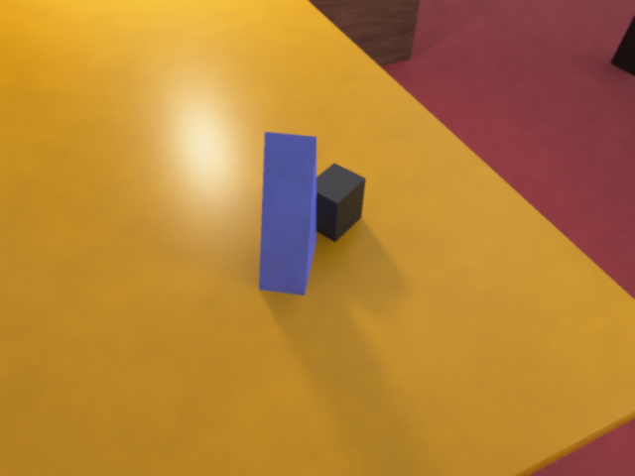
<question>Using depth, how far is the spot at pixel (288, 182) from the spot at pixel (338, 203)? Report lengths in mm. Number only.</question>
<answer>62</answer>
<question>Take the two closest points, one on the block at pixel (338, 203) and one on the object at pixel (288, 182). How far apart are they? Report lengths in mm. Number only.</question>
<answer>12</answer>
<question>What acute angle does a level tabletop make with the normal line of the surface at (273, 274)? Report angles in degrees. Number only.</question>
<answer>28</answer>
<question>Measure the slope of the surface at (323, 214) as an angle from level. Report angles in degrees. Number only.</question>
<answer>90</answer>
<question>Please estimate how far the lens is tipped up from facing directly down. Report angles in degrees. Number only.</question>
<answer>43</answer>
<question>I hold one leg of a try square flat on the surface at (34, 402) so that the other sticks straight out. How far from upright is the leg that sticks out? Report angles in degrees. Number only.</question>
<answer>0</answer>
